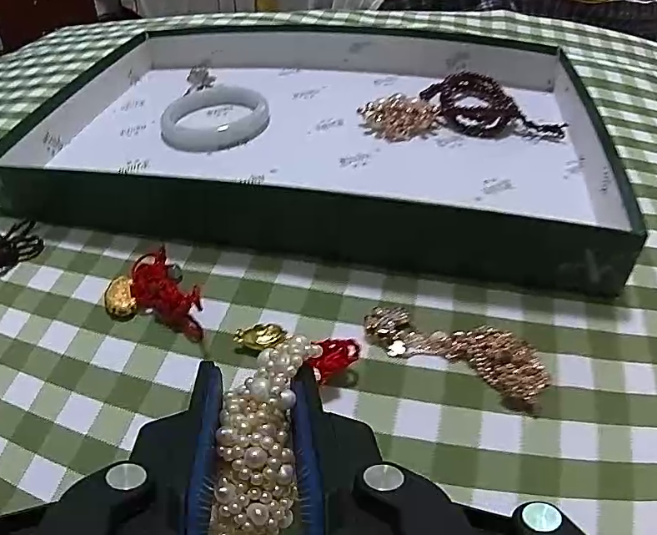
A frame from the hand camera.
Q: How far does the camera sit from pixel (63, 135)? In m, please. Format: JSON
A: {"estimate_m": 0.304}
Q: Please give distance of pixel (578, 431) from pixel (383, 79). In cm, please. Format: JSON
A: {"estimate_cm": 27.7}
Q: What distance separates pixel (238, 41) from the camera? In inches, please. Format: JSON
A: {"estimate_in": 14.6}
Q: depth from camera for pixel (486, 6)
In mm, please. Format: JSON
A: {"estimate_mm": 661}
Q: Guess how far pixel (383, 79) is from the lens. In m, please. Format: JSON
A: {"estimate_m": 0.353}
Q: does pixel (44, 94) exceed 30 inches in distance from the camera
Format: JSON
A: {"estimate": false}
